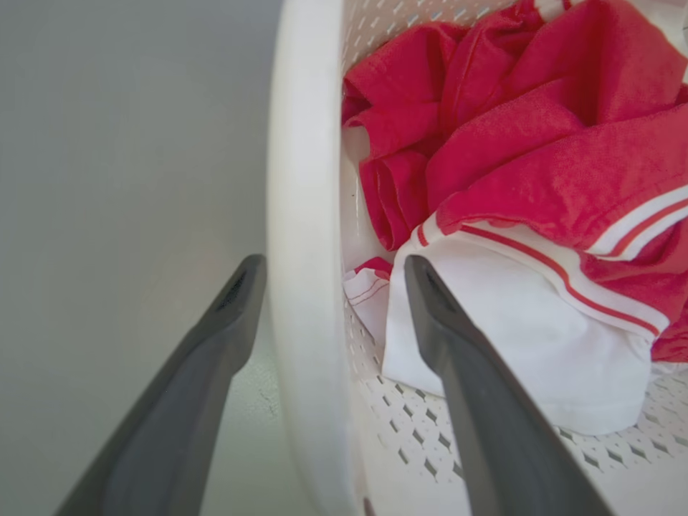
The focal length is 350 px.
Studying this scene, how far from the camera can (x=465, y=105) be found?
0.14m

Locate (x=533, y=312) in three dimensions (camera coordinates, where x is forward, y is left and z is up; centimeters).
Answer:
(13.7, -7.2, -2.1)

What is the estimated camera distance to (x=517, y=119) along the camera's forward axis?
0.401ft

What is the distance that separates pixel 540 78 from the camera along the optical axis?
13.2cm

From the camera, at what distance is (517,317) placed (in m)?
0.14

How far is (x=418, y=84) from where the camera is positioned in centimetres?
14.5

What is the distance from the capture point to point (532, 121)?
121 mm

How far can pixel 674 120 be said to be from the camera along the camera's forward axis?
11.3 cm

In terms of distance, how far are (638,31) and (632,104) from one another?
25 millimetres

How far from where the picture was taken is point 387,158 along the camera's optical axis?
0.15 meters

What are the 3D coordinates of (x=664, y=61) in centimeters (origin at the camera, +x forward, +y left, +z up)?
(11.6, -10.9, 6.6)

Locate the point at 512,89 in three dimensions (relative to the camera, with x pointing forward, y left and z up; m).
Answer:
(0.135, -0.065, 0.066)

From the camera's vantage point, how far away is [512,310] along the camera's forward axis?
13.9 cm
